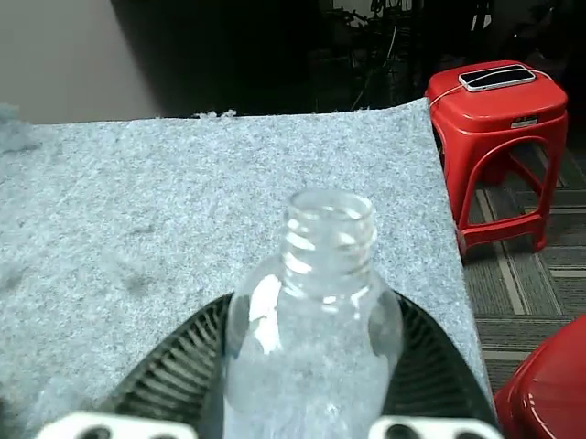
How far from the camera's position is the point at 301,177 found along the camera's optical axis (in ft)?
1.063

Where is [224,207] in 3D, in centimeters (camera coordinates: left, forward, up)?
(5.8, 30.6, 1.0)

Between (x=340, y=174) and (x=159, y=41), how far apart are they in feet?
3.190

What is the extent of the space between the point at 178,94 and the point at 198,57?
13.9 cm

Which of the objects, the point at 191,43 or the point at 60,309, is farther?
the point at 191,43

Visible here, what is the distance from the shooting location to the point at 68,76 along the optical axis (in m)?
0.802

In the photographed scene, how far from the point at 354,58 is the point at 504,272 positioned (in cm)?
128.6

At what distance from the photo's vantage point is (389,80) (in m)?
1.883

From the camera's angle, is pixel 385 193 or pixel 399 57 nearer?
pixel 385 193

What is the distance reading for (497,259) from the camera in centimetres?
118.8

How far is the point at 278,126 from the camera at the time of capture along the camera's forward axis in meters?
0.383

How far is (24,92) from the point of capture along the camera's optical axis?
27.24 inches

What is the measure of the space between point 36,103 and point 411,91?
1.505 m

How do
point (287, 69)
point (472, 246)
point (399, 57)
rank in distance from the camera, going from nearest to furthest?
point (472, 246)
point (287, 69)
point (399, 57)

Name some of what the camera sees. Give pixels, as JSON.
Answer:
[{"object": "bottle", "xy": [329, 233]}]

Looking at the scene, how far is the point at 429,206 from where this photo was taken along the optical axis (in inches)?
11.28

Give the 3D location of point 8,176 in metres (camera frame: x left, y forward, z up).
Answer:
(0.263, 0.369, 0.039)

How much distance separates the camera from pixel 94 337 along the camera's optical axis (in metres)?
0.236
